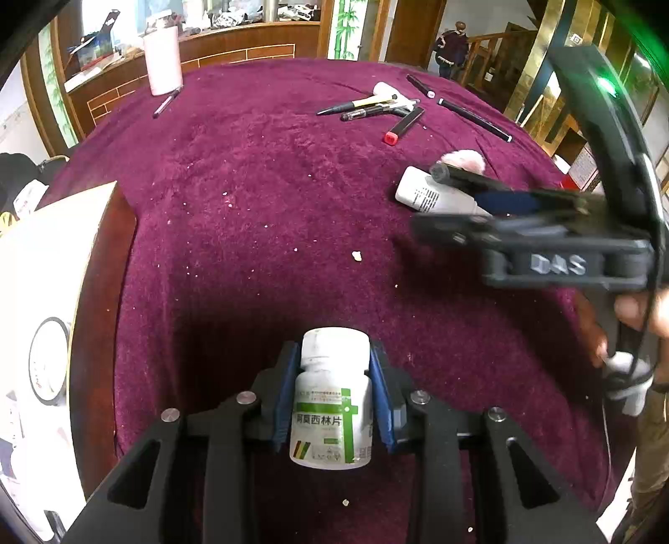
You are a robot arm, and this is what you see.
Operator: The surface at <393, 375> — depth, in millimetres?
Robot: Measured from the camera, the surface at <393, 375> is 91 millimetres away.
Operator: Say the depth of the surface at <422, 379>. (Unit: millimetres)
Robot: The surface at <422, 379> sits 126 millimetres from the camera.
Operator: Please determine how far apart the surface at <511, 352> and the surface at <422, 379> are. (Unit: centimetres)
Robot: The 3D distance between the surface at <511, 352> and the surface at <422, 379> comes to 7 centimetres.
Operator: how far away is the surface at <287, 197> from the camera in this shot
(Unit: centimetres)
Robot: From where the picture was taken, the surface at <287, 197> is about 18 centimetres away.
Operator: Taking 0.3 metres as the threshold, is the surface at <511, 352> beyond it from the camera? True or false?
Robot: false
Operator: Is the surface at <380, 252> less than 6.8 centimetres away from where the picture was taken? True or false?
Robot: false
